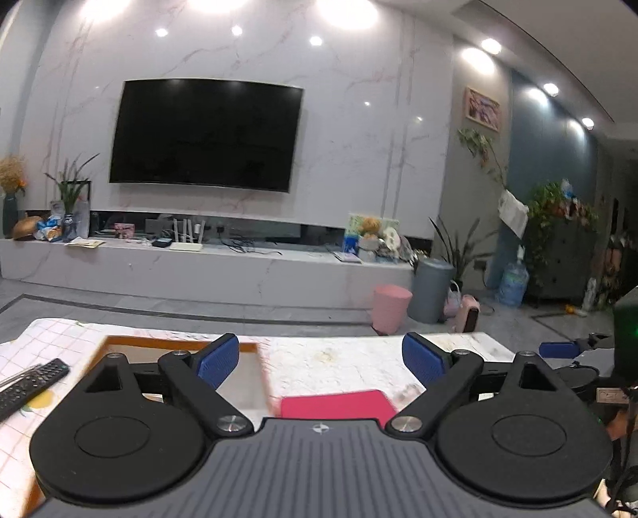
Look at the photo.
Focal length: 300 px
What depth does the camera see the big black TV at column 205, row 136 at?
1.56 m
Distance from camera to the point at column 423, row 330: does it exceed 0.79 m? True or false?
True
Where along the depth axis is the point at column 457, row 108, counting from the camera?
2.00 m
